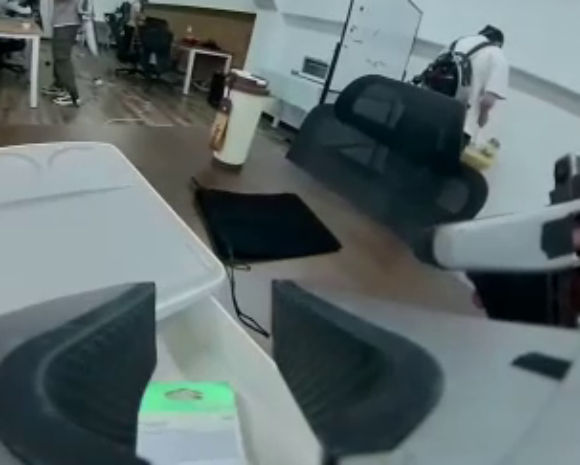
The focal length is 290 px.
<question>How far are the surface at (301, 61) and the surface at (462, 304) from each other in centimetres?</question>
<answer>317 centimetres</answer>
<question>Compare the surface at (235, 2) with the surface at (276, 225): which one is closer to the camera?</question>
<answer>The surface at (276, 225)</answer>
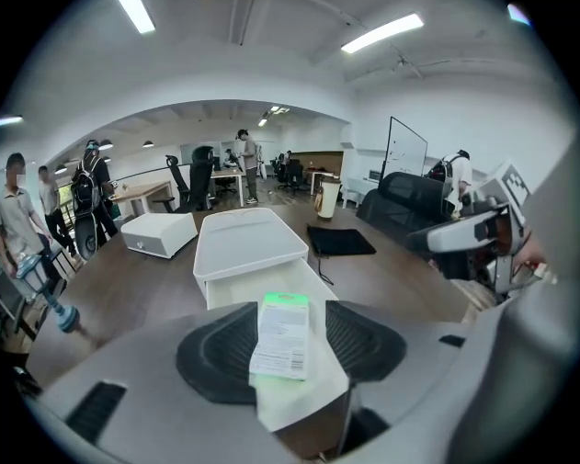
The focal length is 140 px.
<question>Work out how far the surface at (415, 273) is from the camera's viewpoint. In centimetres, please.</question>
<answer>31 centimetres</answer>
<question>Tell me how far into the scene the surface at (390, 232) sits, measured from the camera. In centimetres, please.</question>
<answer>54 centimetres</answer>
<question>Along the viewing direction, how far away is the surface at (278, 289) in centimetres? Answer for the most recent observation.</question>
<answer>25 centimetres</answer>
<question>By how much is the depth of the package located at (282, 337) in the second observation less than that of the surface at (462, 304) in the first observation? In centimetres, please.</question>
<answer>31 centimetres</answer>
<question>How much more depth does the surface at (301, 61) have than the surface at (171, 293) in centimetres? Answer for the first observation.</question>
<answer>271 centimetres</answer>
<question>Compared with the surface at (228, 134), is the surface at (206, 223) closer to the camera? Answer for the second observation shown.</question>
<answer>Yes</answer>
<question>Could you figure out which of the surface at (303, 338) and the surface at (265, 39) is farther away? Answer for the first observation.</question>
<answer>The surface at (265, 39)</answer>
